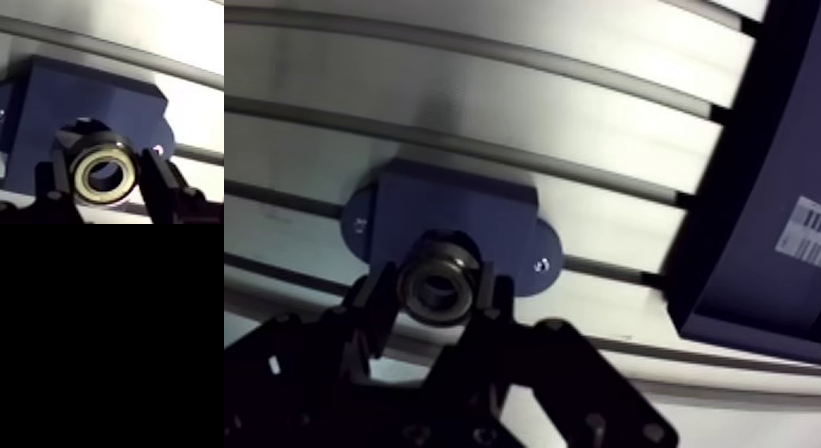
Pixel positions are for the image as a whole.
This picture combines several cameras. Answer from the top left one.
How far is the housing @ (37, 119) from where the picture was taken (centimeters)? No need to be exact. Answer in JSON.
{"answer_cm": 21}
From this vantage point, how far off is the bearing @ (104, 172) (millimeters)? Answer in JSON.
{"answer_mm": 182}
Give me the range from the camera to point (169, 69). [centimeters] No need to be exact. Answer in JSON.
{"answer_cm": 24}
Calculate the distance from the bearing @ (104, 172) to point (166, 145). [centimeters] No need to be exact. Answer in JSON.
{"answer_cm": 7}
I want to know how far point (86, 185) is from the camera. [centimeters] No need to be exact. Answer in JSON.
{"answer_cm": 17}
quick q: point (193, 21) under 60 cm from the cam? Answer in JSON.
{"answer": true}
